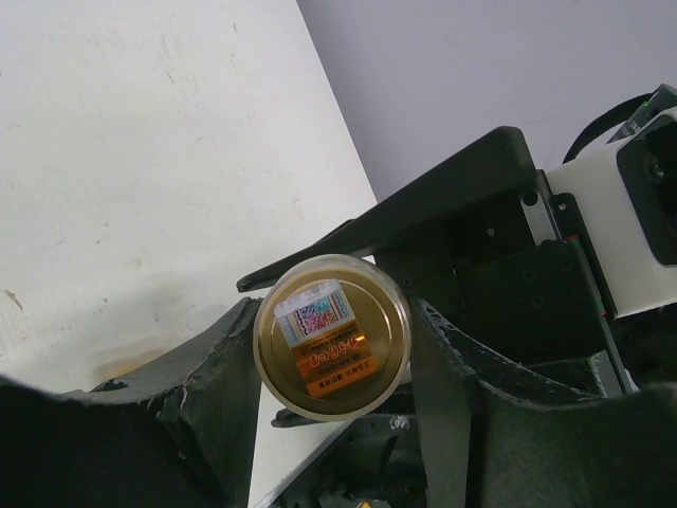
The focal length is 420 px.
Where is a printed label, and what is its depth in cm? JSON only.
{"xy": [323, 333], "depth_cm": 10.0}
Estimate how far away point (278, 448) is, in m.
0.395
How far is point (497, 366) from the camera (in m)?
0.085
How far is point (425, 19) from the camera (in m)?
0.593
